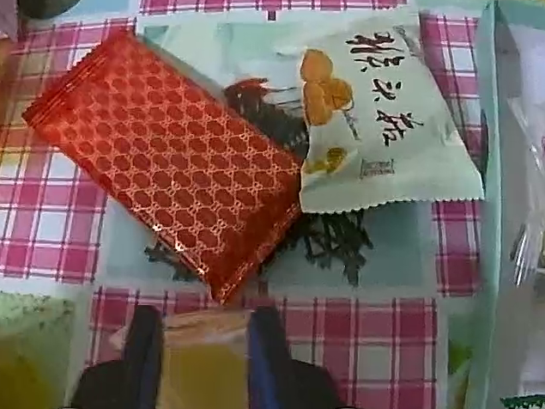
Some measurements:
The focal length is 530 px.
Operator: If the arm picks up the red packet at (x=163, y=148) and sets it down on the pale green packet at (x=383, y=132), is its sideways motion in the image rightward?
Robot: yes
Operator: If this photo were printed on thin paper and viewed through the back against a light, would the red packet at (x=163, y=148) appear to the left or right of the pale green packet at (x=383, y=132)?
Robot: right
